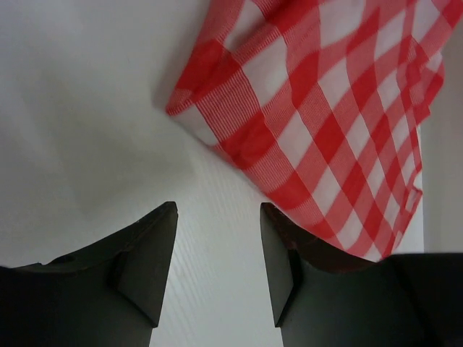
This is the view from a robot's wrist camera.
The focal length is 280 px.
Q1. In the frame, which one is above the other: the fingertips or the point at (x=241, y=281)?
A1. the fingertips

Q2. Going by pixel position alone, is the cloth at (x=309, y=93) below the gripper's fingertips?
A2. nope

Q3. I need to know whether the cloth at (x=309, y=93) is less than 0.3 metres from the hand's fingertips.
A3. yep

